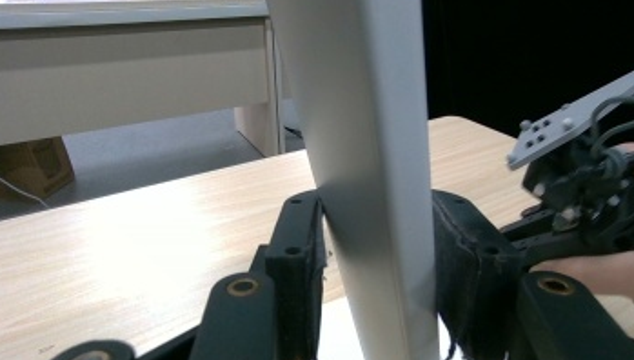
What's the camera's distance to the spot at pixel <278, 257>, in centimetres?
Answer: approx. 7.4 centimetres
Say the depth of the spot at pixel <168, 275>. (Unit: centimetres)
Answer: approx. 34.7 centimetres
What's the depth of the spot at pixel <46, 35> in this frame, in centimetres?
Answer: approx. 130.6 centimetres
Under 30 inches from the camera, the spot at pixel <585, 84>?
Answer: no
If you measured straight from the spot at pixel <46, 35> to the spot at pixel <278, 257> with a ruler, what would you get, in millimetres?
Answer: approx. 1561 millimetres
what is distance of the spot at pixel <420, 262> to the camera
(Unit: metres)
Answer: approx. 0.073 metres
